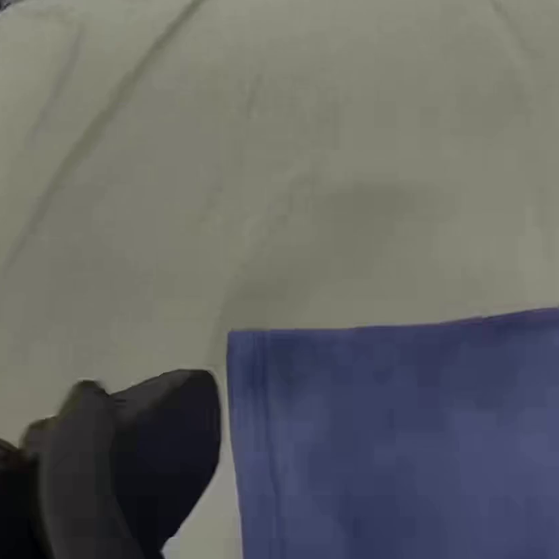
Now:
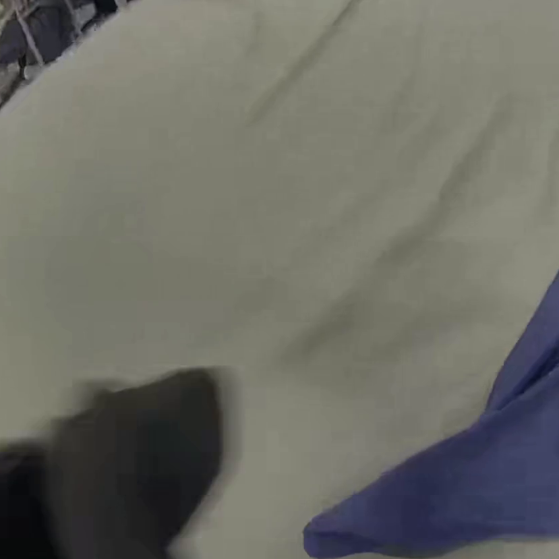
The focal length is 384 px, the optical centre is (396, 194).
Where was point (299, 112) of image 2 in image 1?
[69, 231]
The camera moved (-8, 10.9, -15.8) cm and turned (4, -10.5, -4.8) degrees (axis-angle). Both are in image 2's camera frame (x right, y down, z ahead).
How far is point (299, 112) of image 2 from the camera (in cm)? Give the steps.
Same point in image 1: (69, 231)
Lens distortion: too large to triangulate
Depth ≈ 39.0 cm
